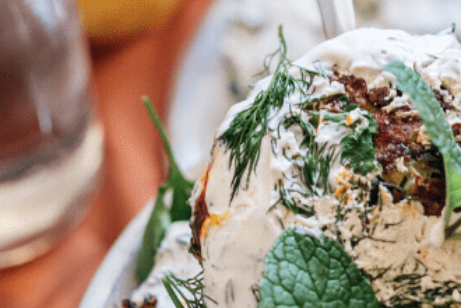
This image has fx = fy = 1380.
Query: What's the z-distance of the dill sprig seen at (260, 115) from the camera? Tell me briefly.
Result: Approximately 341 millimeters.
